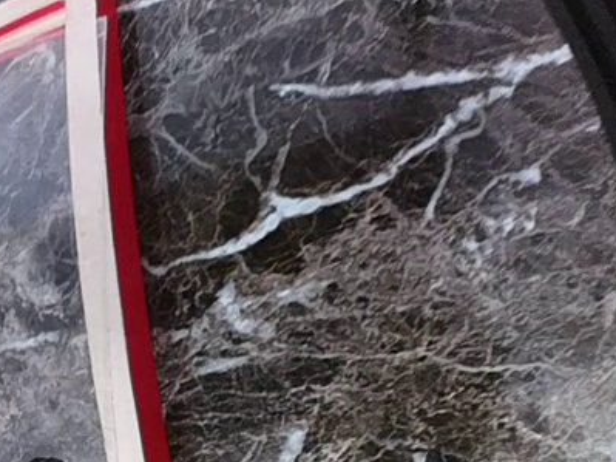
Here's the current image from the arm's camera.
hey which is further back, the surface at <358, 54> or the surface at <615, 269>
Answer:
the surface at <358, 54>
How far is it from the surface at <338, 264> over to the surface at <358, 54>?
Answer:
8.0 cm
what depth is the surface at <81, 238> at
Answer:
18.2 cm
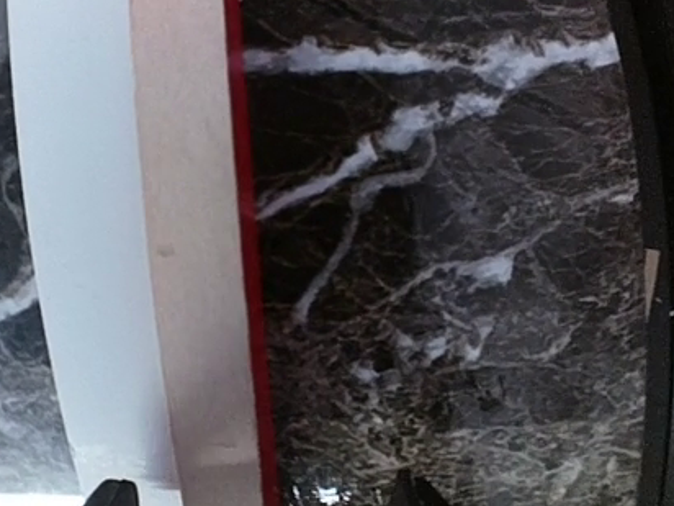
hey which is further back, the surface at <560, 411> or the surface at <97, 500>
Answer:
the surface at <560, 411>
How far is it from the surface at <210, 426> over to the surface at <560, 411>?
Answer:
7.5 cm
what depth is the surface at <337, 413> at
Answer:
11.4 cm
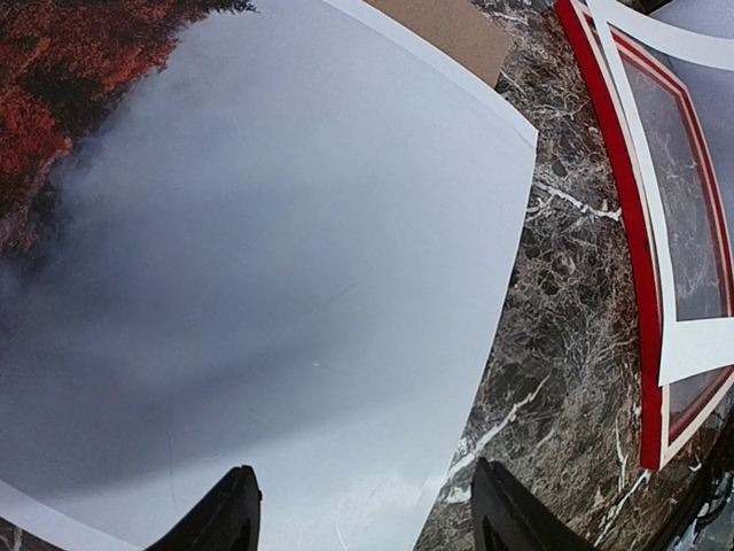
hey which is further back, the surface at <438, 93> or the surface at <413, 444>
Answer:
the surface at <438, 93>
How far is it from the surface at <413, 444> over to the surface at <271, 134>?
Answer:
14.7 cm
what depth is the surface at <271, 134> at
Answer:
15.4 cm
